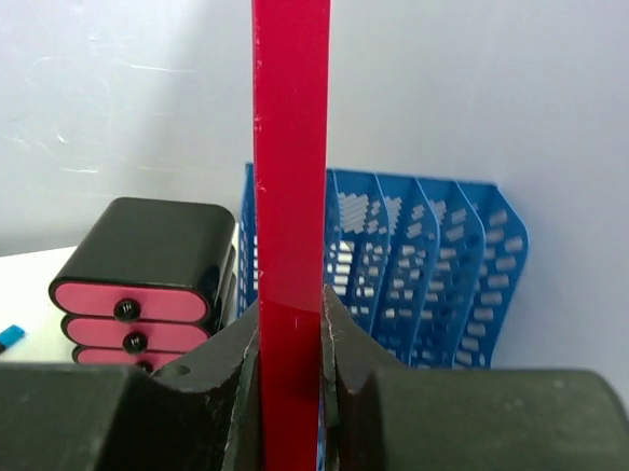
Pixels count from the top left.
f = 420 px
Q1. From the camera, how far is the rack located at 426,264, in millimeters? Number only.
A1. 466

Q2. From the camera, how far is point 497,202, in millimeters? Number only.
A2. 522

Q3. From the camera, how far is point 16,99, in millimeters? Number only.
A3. 679

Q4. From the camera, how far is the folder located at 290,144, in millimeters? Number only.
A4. 76

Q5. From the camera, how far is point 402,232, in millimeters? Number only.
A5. 559

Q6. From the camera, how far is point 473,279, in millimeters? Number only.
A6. 463

